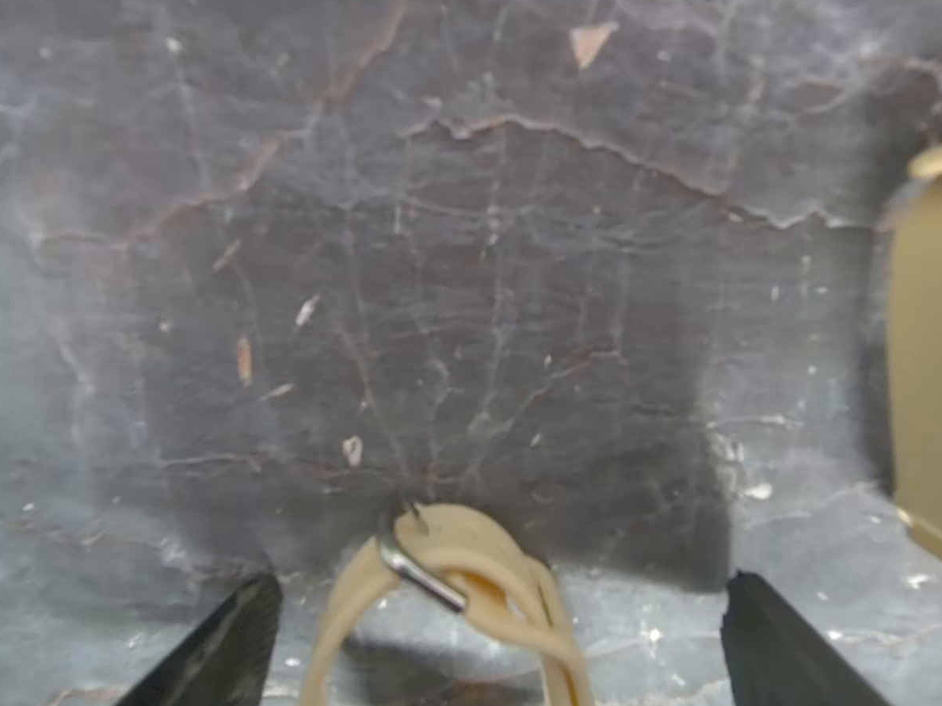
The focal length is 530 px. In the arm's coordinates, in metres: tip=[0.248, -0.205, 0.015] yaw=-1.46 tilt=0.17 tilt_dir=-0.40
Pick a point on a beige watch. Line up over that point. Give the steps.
Beige watch: at (327, 640)
Where the gripper would land: (496, 591)
Gap right in the image: about -0.027 m
Gap up in the image: about 0.006 m, after correcting for the viewing angle (in raw pixels, the point is below the landing spot)
Image right, in the arm's axes = (cos(yaw), sin(yaw)) = (cos(-1.46), sin(-1.46)) = (0.111, -0.994)
Image up, in the arm's axes = (-sin(yaw), cos(yaw)) = (0.994, 0.111)
Move = gap right * image right + gap up * image up = -0.027 * (0.111, -0.994) + 0.006 * (0.994, 0.111) = (0.003, 0.028) m
Goal = tip + move = (0.248, -0.205) + (0.003, 0.028) = (0.251, -0.177) m
Distance to move = sqrt(0.003^2 + 0.028^2) = 0.028 m
Lined up before moving (within 0.02 m)? 0.028 >= 0.02, so no
